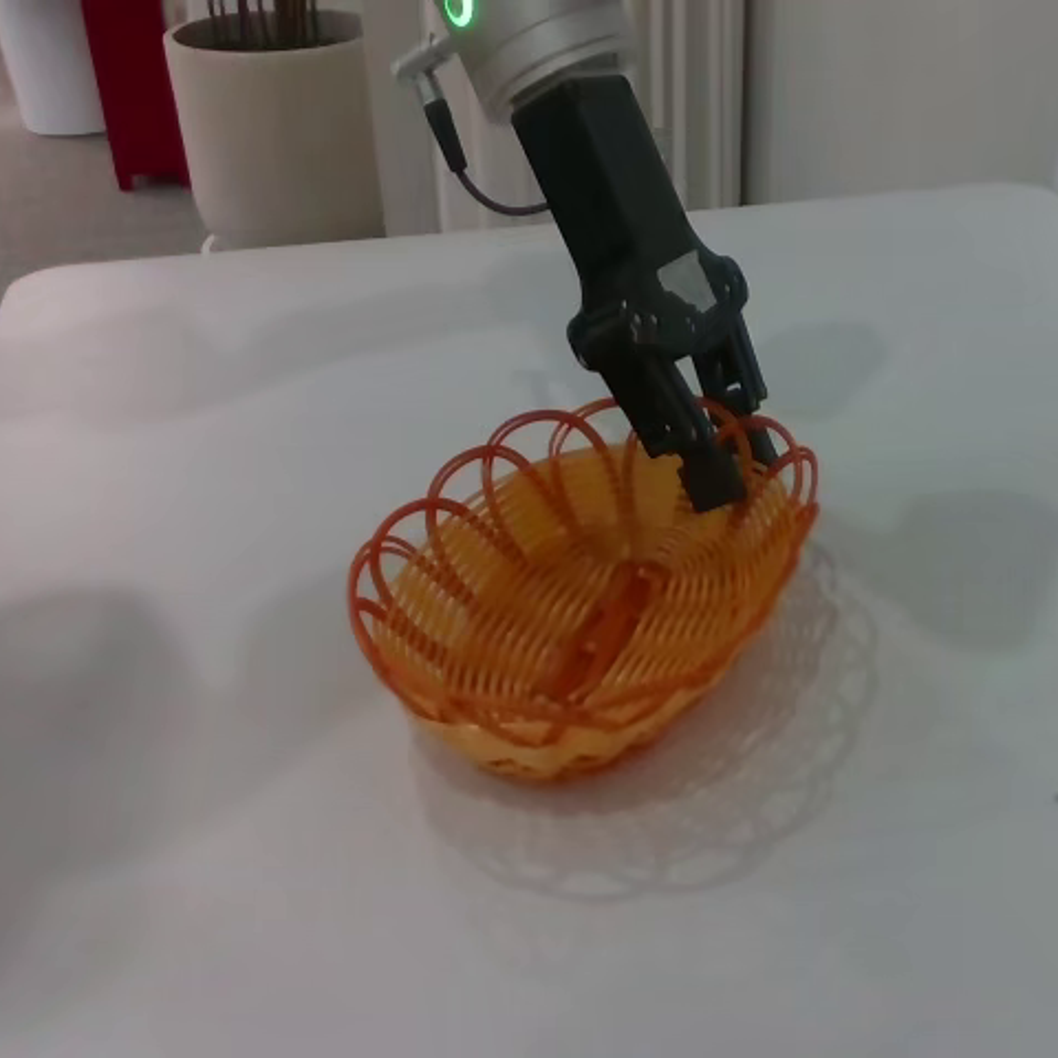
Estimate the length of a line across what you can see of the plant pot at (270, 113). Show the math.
Physical size ≈ 26.1 cm
Opposite edges: (180, 131), (369, 110)
Size in the image = √((369 − 180)² + (131 − 110)²) = 190 px
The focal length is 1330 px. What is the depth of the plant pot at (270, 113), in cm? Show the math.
Depth = focal length × physical size / size in the image = 1330 × 26.1 / 190 = 182.7 cm
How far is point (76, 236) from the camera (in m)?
2.566
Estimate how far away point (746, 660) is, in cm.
41.3
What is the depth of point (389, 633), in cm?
38.4
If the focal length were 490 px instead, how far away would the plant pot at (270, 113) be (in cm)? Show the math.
Depth = focal length × physical size / size in the image = 490 × 26.1 / 190 = 67.3 cm
